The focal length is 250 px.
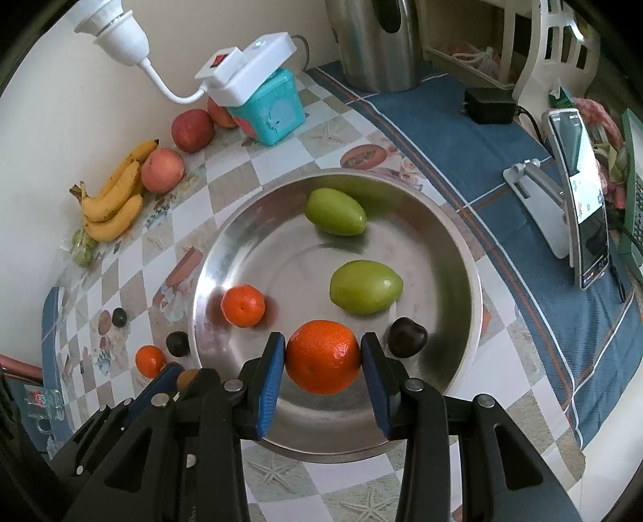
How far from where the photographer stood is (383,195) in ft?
0.647

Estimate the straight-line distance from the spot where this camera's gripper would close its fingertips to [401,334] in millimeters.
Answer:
64

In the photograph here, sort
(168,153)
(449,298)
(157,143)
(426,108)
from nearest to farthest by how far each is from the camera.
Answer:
(449,298), (426,108), (168,153), (157,143)

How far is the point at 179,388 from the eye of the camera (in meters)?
0.135

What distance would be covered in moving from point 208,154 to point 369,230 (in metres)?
0.285

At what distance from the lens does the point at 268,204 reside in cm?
22.2

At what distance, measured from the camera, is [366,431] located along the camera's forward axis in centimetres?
14.8

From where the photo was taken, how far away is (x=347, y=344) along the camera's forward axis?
113 mm

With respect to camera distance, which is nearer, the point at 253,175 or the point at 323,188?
the point at 323,188

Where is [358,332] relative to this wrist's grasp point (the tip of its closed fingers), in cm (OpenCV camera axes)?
(2.9, 0.8, 6.1)

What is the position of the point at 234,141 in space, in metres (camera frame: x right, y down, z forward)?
(-0.128, -0.202, 0.315)

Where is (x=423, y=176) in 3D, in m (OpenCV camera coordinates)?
(0.105, -0.101, 0.219)

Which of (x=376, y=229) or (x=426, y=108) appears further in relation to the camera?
(x=426, y=108)

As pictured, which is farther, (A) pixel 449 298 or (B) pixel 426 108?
(B) pixel 426 108

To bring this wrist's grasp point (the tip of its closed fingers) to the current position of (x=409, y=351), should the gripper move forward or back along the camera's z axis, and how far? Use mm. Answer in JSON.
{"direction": "forward", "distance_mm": 30}

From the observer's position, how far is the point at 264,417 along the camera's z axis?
2.68 inches

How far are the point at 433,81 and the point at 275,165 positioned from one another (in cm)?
29.8

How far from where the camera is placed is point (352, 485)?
0.483ft

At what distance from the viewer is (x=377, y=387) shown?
0.268 feet

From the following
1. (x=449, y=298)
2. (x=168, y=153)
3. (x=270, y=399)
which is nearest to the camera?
(x=270, y=399)

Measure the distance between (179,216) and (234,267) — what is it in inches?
5.64

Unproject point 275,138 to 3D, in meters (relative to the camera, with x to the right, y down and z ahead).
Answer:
(-0.057, -0.177, 0.277)

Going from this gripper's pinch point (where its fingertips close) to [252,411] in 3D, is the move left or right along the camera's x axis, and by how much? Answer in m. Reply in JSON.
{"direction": "left", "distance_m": 0.022}

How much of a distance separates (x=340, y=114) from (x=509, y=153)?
225mm

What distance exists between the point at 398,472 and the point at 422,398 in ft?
0.466

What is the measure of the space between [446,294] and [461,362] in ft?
0.184

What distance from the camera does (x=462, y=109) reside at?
0.240 meters
